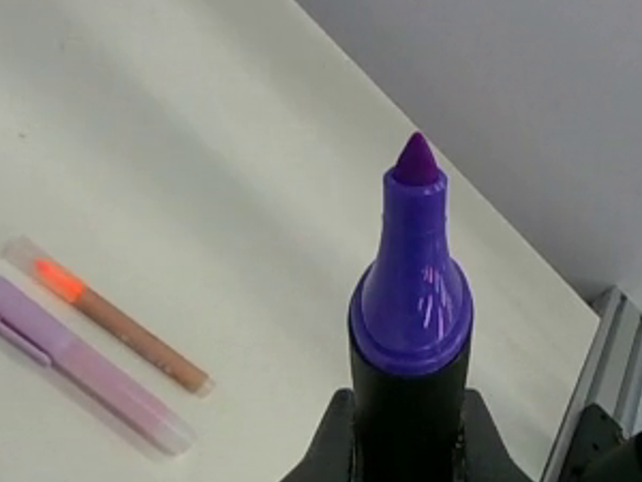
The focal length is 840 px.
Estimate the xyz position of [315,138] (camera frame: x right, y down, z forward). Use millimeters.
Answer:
(-3, -79, 663)

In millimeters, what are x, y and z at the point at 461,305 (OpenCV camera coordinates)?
(18, 8, 107)

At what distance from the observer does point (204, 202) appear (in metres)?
0.54

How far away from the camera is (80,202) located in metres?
0.48

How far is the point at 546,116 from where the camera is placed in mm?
782

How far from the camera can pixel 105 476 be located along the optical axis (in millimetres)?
382

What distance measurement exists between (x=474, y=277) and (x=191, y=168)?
0.825 ft

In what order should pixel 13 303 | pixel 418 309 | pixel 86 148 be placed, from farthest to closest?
1. pixel 86 148
2. pixel 13 303
3. pixel 418 309

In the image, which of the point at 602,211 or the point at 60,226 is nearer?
the point at 60,226

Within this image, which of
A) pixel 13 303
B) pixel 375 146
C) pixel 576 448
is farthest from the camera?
pixel 375 146

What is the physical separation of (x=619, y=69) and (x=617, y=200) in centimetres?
12.4

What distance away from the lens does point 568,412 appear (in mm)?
634

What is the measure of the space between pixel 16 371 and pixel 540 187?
0.56 meters

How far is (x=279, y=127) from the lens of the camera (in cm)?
64.0

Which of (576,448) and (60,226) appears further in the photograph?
(576,448)

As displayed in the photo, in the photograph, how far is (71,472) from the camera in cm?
37.4

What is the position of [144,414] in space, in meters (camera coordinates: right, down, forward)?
(-0.082, 0.082, 0.400)

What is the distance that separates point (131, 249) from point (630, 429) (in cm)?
43.4

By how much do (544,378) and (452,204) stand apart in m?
0.17

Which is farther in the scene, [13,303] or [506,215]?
[506,215]

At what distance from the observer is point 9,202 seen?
45.0 centimetres

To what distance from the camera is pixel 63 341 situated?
394 millimetres

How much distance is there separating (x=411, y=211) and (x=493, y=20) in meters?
0.72
